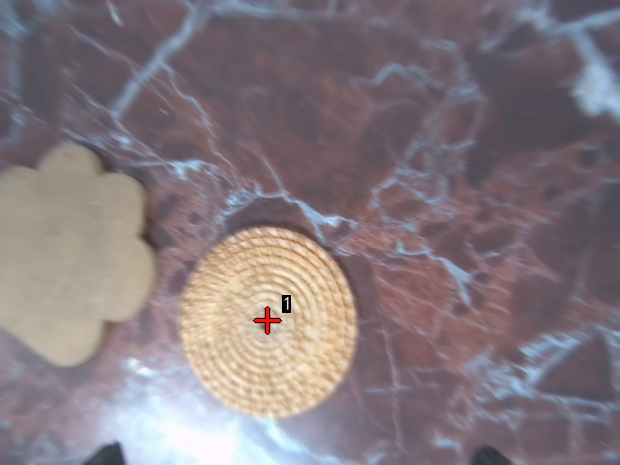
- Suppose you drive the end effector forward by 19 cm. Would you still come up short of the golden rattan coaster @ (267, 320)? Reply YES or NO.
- NO.
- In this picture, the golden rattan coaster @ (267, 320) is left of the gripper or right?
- Left.
